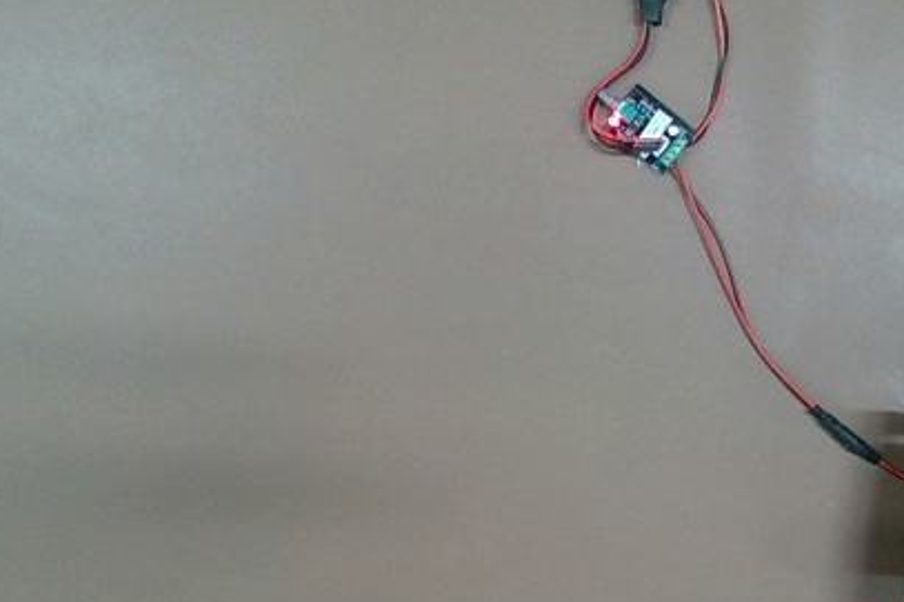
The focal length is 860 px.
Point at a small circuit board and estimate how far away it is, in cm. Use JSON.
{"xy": [640, 116], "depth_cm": 54.5}
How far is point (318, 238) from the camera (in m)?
0.56
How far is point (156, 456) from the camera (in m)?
0.59
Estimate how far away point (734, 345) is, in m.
0.58
